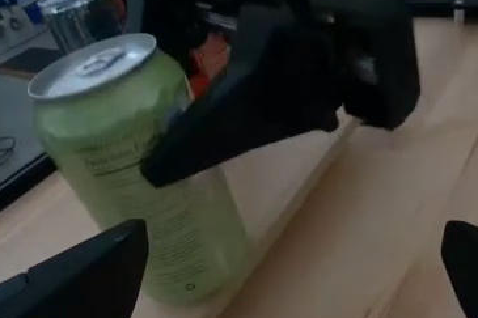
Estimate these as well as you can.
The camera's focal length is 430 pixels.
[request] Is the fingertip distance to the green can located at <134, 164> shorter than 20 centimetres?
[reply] Yes.
